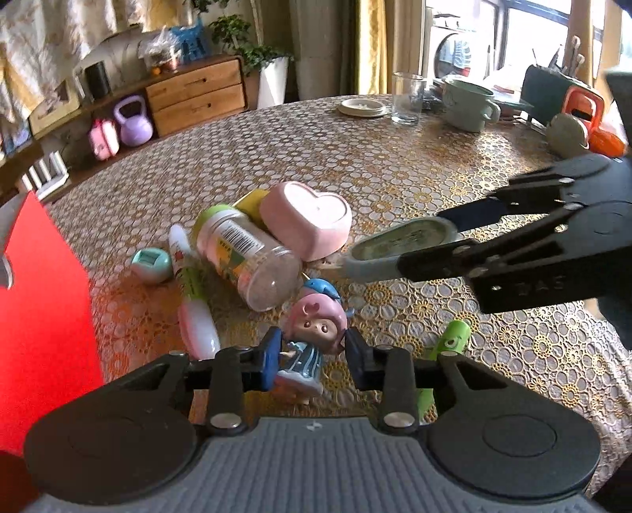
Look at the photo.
[INFO] distance from the pink heart box at pixel x=308, y=221 to the white tube at pixel x=192, y=300: 95 mm
[INFO] camera-nearest of the white tube at pixel x=192, y=300 and the small doll at pixel x=316, y=336: the small doll
[INFO] the pink heart box at pixel x=308, y=221 camera distance: 201 mm
[INFO] the small teal gadget at pixel x=150, y=264 depth estimate: 206 mm
[INFO] distant one of the spot at pixel x=227, y=344, the green marker at pixel x=450, y=339: the spot at pixel x=227, y=344
[INFO] line length the green marker at pixel x=450, y=339 to the small doll at pixel x=316, y=336: 80 mm
